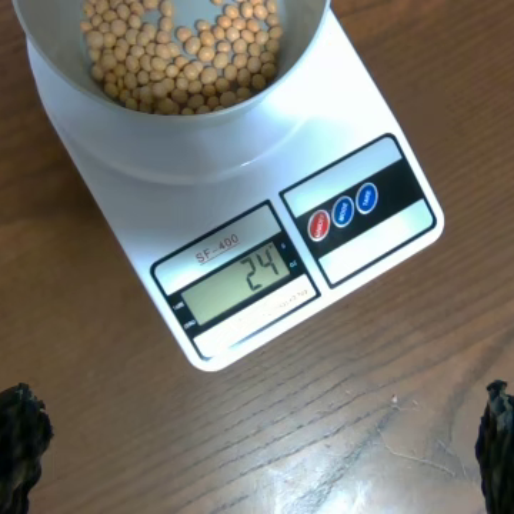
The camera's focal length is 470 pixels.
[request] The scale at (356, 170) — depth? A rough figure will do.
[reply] 24 cm
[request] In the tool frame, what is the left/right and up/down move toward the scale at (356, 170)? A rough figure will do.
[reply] 5 cm right; 1 cm up
